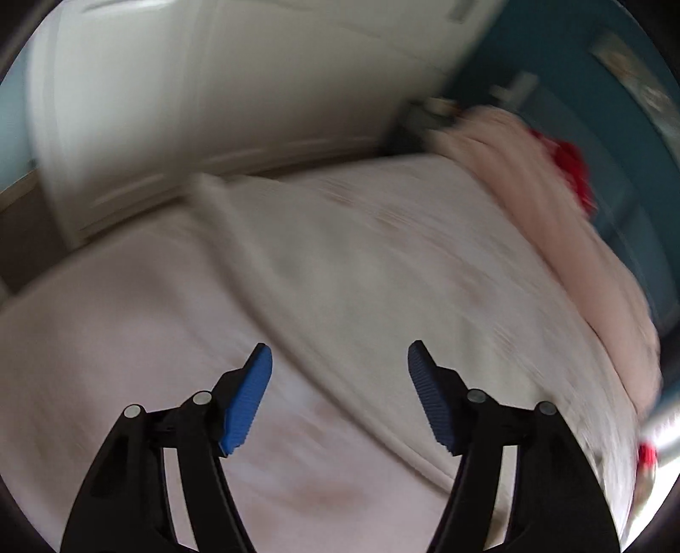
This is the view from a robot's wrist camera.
**Which is closest to the camera between point column 421, row 479 and point column 346, row 228? Answer in a sentence.**
Comparing how far point column 421, row 479 and point column 346, row 228 are from the camera, the nearer is point column 421, row 479.

**How far from the camera would you say point column 525, row 112 is? A rough figure will do. Answer in a sentence.**
Point column 525, row 112 has a depth from the camera of 104 centimetres.

**Work out how far point column 415, row 136 is from point column 525, row 112. A rough figure will do. Answer in a sentence.**
A string stretched from point column 415, row 136 to point column 525, row 112 would measure 78 centimetres.

**How far is point column 194, row 412 to point column 156, row 256? A rough figure will do. Answer in a sentence.**
The 3D distance between point column 194, row 412 and point column 156, row 256 comes to 14 centimetres.

**Please report how much more distance separates the camera from point column 415, row 136 than from point column 194, row 412. A rough figure will do. Answer in a sentence.**
Point column 415, row 136 sits deeper in the scene than point column 194, row 412, by 126 centimetres.

**What's the camera depth reading for point column 494, row 328? A rough figure will do. Answer in a sentence.**
The depth of point column 494, row 328 is 27 centimetres.

**Point column 156, row 256 is how far from the camera? A rough figure will do. Answer in a sentence.**
The depth of point column 156, row 256 is 16 centimetres.

